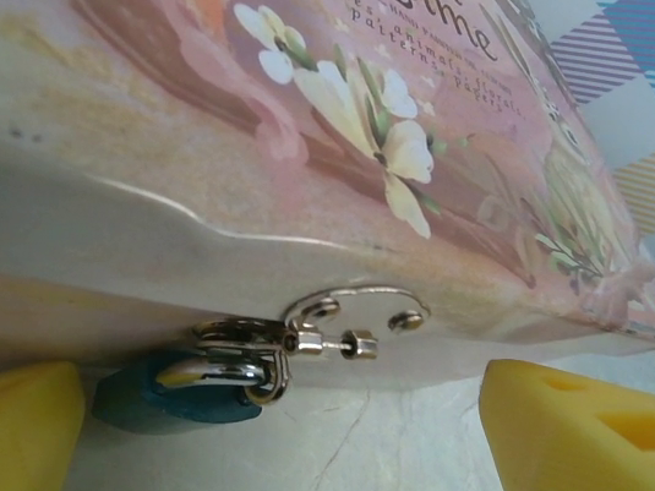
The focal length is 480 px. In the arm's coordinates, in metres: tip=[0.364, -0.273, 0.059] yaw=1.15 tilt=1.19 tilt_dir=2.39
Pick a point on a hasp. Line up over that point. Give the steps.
Hasp: at (358, 307)
Going straight down, the gripper lands at: (281, 386)
Error right in the image ≈ -0.015 m (measured parallel to the ground, though from here the point appears right of the landing spot)
Error up in the image ≈ 0.000 m
Image right, in the arm's axes = (cos(yaw), sin(yaw)) = (cos(1.15), sin(1.15)) = (0.408, 0.913)
Image up, in the arm's axes = (-sin(yaw), cos(yaw)) = (-0.913, 0.408)
Move = error right × image right + error up × image up = -0.015 × (0.408, 0.913) + 0.000 × (-0.913, 0.408) = (-0.006, -0.014) m
Goal = tip + move = (0.364, -0.273) + (-0.006, -0.014) = (0.358, -0.287) m
Length of the move = √((-0.006)² + (-0.014)²) = 0.015 m
Lined up before moving (within 0.02 m)? 0.015 < 0.02, so yes
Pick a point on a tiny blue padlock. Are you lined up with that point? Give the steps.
Tiny blue padlock: at (174, 399)
Going straight down, the gripper lands at: (281, 386)
Error right in the image ≈ -0.019 m
Error up in the image ≈ -0.004 m
Image right, in the arm's axes = (cos(yaw), sin(yaw)) = (cos(1.15), sin(1.15)) = (0.408, 0.913)
Image up, in the arm's axes = (-sin(yaw), cos(yaw)) = (-0.913, 0.408)
Move = error right × image right + error up × image up = -0.019 × (0.408, 0.913) + (-0.004) × (-0.913, 0.408) = (-0.004, -0.019) m
Goal = tip + move = (0.364, -0.273) + (-0.004, -0.019) = (0.360, -0.292) m
Length of the move = √((-0.004)² + (-0.019)²) = 0.019 m
Lined up (within 0.02 m)? 0.019 < 0.02, so yes
